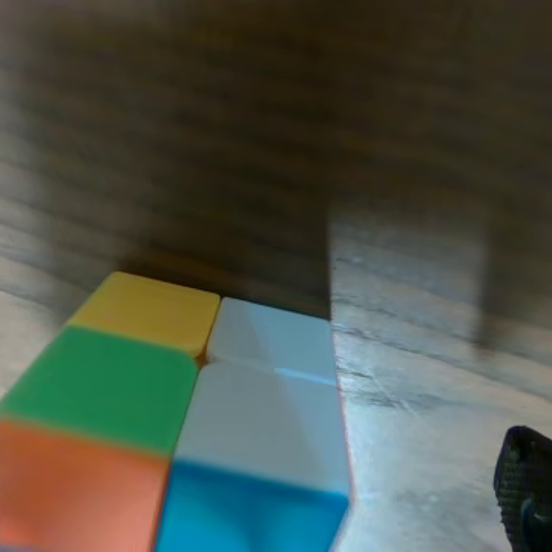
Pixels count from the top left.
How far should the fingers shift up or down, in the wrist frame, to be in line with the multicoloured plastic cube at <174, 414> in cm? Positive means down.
-2.2
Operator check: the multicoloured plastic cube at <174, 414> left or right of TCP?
left
